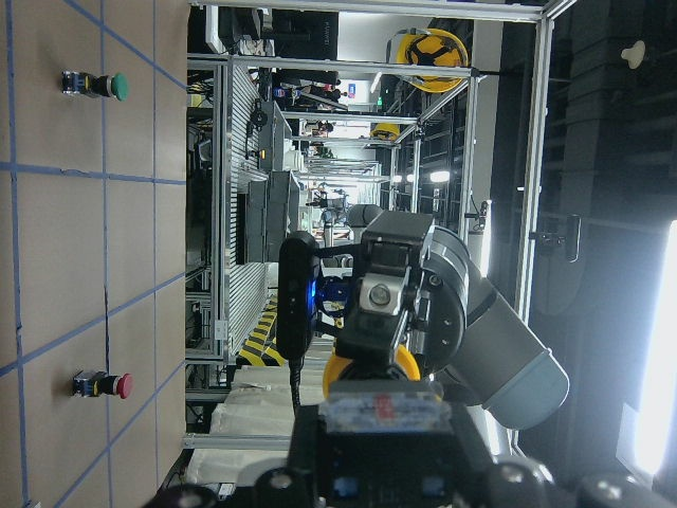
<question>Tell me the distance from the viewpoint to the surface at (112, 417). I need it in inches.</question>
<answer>approx. 33.6 in</answer>
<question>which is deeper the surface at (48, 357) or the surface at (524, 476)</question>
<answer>the surface at (48, 357)</answer>
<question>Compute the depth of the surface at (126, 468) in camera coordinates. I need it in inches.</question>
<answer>approx. 36.3 in</answer>
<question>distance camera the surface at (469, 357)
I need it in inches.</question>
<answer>approx. 15.9 in</answer>
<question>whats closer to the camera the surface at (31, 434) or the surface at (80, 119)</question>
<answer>the surface at (31, 434)</answer>
